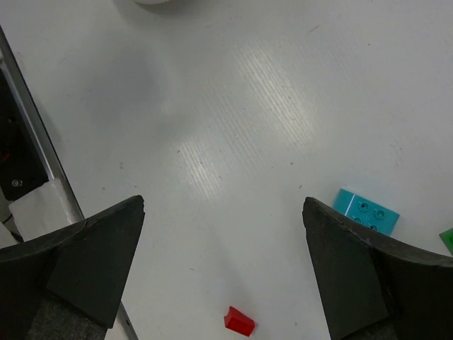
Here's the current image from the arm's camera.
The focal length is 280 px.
Suppose a tracker confused the two and placed the red lego at 238,322 at the cyan plastic brick at 379,219's location. In the image, is its error toward the right or left?
Right

Would nudging the red lego at 238,322 rightward in the camera's view give it more room from the cyan plastic brick at 379,219?
No

